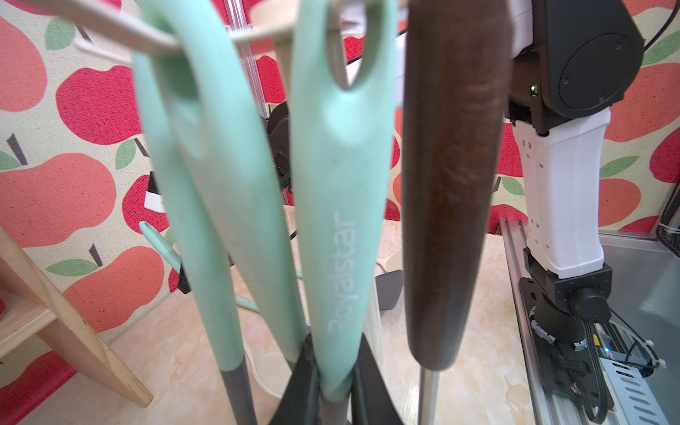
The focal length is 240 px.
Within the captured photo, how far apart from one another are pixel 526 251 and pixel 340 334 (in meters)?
0.38

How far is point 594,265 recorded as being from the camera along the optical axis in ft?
0.88

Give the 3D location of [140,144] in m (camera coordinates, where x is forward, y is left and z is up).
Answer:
(0.525, 0.431, 0.131)

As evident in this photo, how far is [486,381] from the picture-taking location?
1.121ft

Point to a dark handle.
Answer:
(448, 185)

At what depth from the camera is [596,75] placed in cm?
17.1

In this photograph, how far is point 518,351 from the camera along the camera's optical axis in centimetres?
37.1

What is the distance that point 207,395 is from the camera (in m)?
0.37

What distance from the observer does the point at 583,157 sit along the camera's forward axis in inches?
8.67

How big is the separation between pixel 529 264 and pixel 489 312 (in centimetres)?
13.8

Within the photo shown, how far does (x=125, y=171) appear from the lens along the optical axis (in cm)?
50.6

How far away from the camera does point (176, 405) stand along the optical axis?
36.4 centimetres

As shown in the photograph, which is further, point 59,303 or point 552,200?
point 59,303

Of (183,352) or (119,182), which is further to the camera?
(119,182)

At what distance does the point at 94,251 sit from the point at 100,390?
0.758ft

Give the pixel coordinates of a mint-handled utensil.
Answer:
[342, 220]

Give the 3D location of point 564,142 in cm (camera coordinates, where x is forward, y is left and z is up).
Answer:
(21.7, -20.9, 5.6)

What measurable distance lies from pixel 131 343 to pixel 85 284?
13.7cm

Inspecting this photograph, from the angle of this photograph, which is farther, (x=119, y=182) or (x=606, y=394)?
(x=119, y=182)
